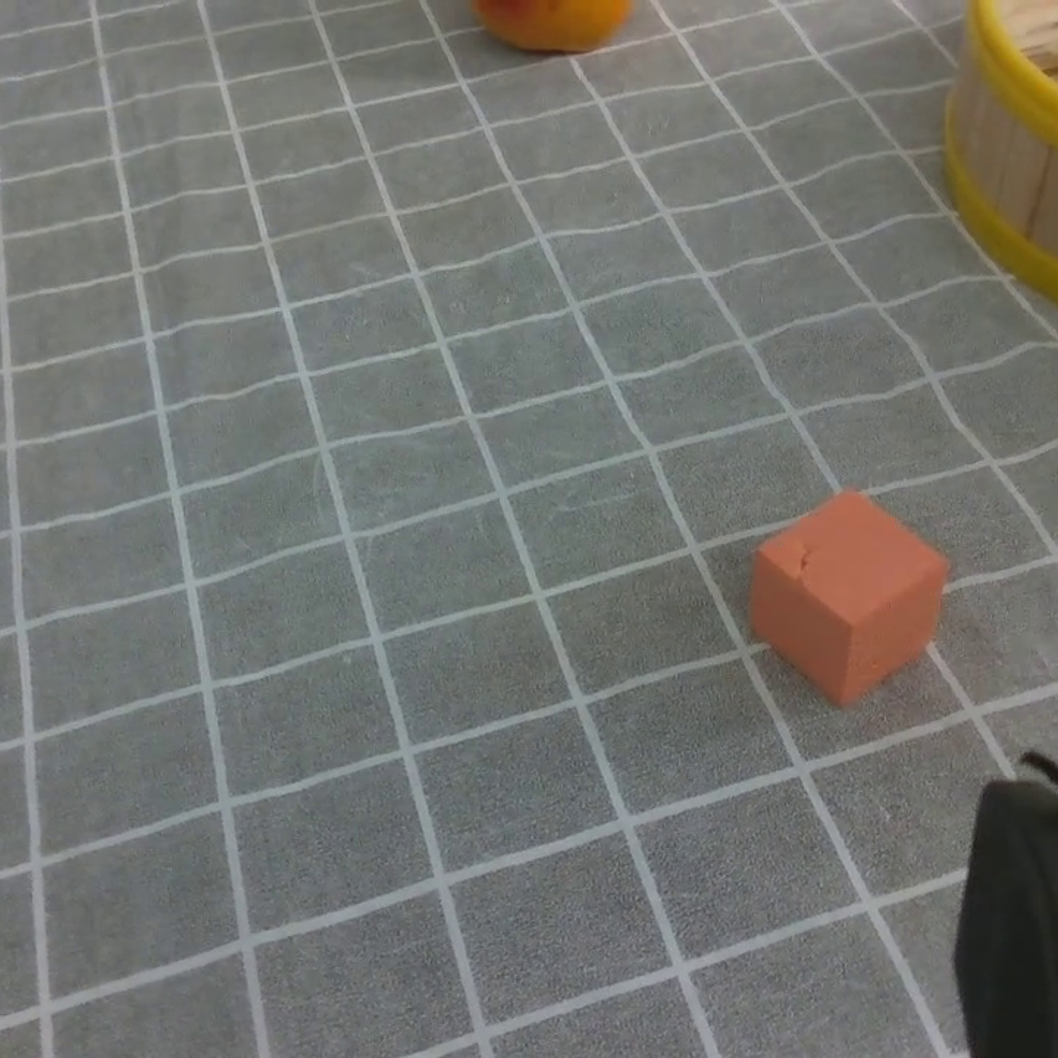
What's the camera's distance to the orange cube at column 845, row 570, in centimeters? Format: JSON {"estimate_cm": 34.0}
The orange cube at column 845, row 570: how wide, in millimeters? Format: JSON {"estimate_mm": 51}
